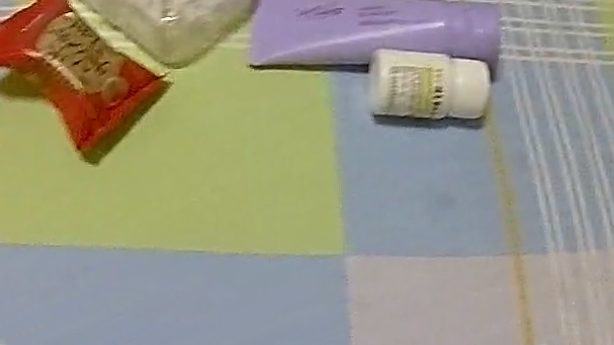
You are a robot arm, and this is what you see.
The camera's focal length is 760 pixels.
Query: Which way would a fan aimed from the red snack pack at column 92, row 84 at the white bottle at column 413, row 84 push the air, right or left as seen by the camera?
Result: right
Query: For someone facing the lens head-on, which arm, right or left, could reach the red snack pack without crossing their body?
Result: right
